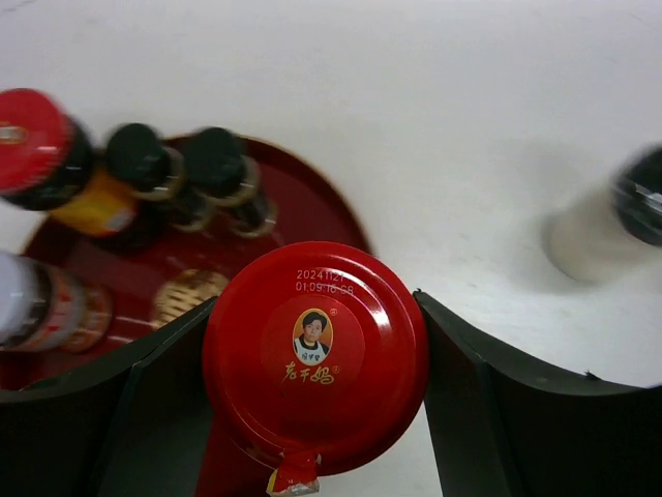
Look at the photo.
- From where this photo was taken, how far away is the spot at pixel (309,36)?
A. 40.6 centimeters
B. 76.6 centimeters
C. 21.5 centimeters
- A.
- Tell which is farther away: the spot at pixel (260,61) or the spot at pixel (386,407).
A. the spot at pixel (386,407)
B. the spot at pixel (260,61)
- B.
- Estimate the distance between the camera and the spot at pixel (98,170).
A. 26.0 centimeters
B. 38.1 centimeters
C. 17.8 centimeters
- A.
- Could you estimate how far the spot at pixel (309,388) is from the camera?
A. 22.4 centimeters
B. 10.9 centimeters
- B.
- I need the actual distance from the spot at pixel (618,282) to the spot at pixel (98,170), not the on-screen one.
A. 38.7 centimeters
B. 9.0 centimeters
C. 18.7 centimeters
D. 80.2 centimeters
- A.
